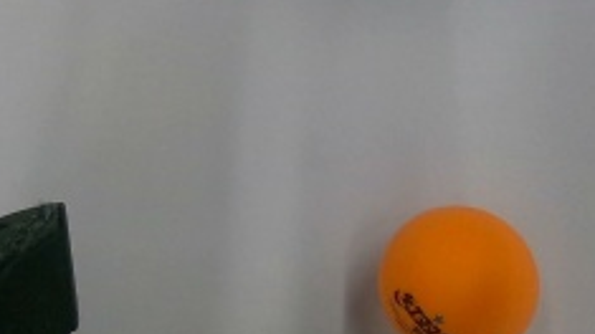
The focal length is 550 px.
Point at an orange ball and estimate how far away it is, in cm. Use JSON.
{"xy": [459, 279], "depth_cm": 13.0}
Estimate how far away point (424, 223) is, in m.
0.139
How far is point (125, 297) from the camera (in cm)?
17.6
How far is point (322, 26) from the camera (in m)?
0.194
